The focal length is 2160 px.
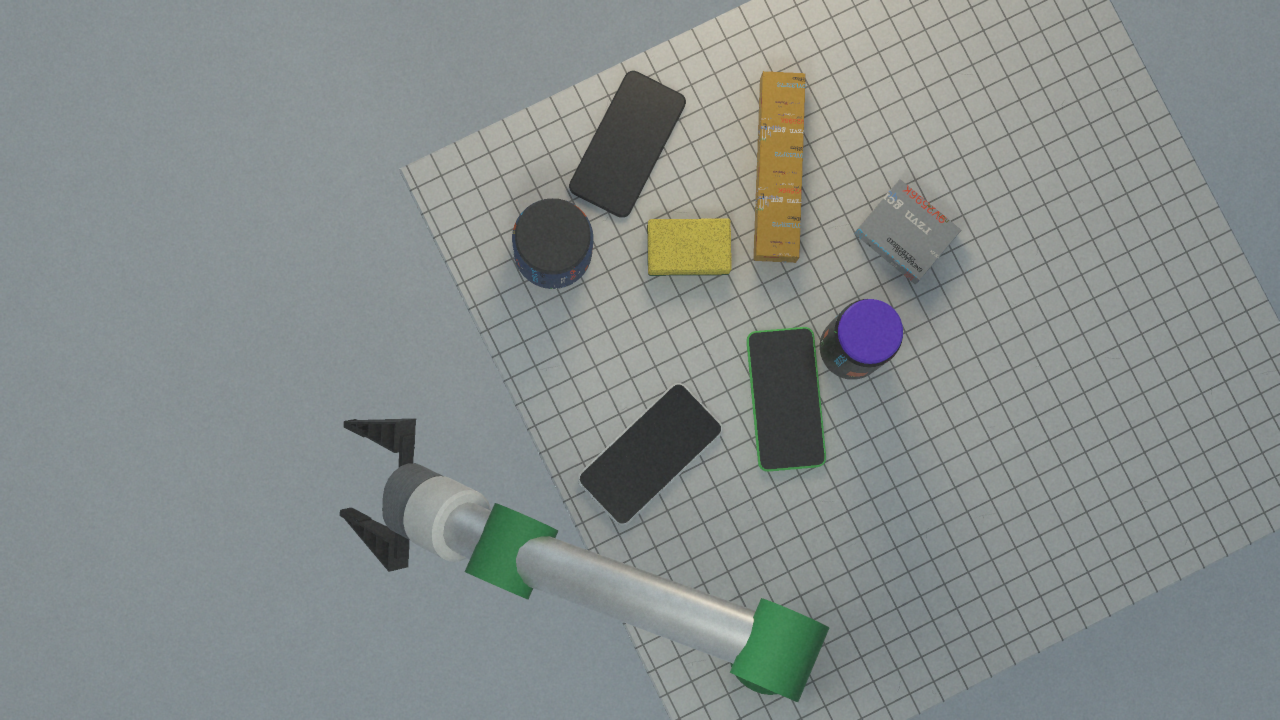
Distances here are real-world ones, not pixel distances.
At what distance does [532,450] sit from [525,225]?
98.5 cm

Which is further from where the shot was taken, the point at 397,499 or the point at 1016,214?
the point at 1016,214

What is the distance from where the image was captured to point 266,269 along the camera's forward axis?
10.411ft

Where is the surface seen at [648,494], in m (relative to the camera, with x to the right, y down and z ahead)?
(0.009, 0.142, 2.278)

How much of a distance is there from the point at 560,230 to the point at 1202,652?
1.427m

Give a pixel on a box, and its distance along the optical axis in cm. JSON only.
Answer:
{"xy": [779, 167], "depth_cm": 229.4}

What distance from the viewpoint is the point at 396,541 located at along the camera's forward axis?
2064mm

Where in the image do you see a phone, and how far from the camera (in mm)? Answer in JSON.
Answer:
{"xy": [786, 399], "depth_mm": 2295}

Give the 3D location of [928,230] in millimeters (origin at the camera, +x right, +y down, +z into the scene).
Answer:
(307, -138, 2300)

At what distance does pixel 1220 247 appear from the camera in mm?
2340

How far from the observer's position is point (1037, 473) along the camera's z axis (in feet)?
7.562

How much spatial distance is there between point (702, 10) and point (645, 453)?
1.146m

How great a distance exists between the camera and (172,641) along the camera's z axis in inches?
122.41

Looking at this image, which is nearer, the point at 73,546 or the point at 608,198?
the point at 608,198

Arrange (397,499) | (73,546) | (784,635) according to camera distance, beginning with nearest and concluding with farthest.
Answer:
(784,635) < (397,499) < (73,546)

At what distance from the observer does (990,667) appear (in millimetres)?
2280

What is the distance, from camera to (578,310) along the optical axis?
7.564 feet

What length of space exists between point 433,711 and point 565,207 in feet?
3.728

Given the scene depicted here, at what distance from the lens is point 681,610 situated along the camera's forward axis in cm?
183.1
